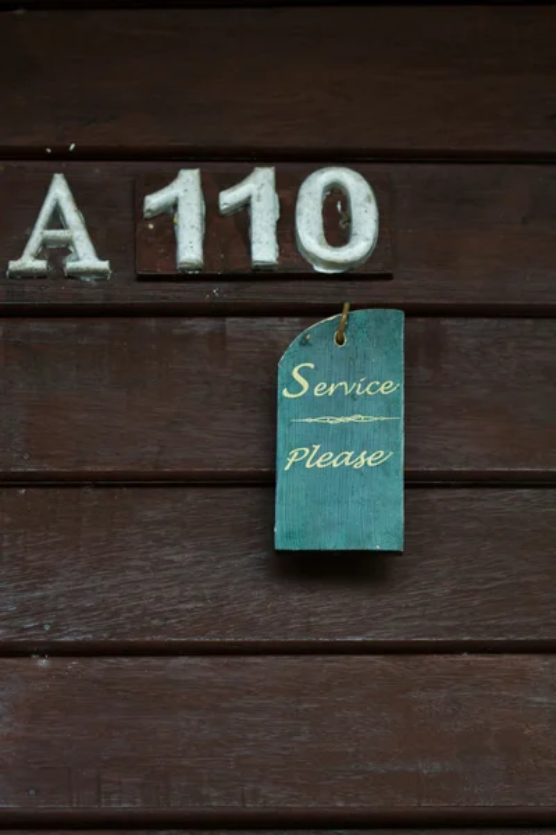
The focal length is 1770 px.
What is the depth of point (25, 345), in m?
1.440
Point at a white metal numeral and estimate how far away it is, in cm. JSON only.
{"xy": [316, 223], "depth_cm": 143.8}
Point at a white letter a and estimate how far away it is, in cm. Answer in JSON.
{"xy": [60, 238], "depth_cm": 144.1}
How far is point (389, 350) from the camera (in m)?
1.416
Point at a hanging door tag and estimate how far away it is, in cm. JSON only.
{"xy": [342, 436], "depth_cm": 139.7}
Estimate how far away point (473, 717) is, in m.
1.385
